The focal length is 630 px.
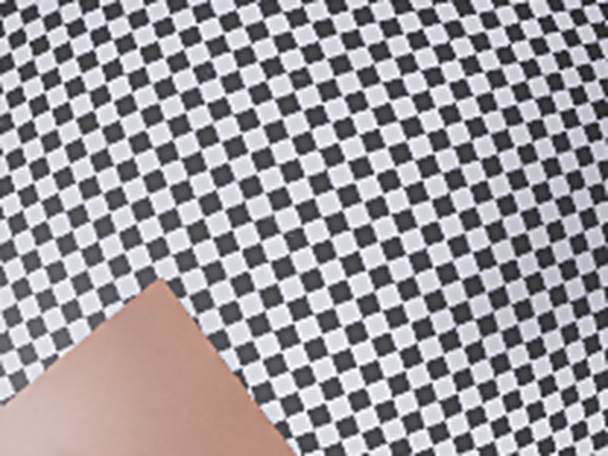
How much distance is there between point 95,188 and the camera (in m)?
0.271

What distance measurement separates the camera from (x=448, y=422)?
27.0 centimetres

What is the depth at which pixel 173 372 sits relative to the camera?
0.870 ft

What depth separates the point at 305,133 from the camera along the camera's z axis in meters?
0.276
